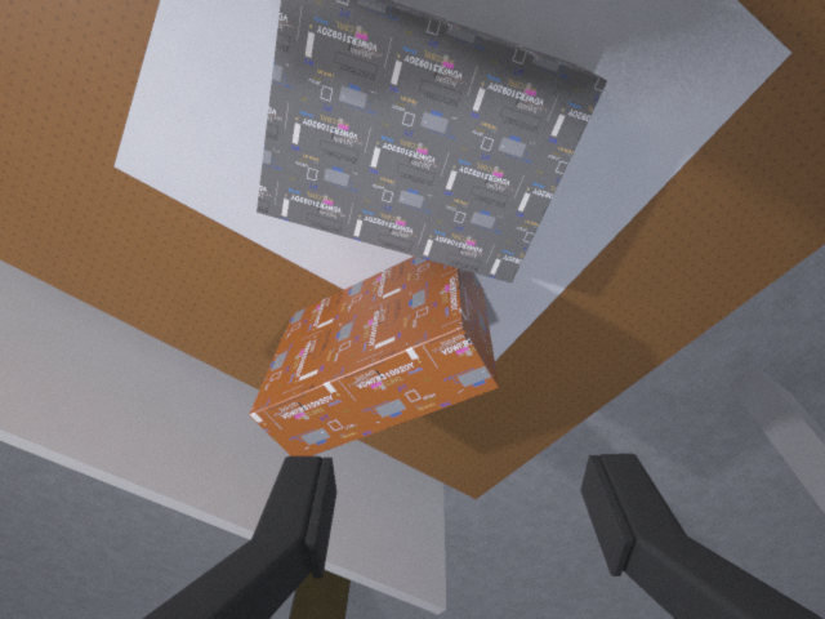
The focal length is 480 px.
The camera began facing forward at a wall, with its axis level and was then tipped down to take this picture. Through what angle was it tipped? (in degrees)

56

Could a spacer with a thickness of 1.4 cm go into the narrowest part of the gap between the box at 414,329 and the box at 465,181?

No.

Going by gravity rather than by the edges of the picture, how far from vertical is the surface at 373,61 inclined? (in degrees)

90

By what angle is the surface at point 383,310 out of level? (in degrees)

90

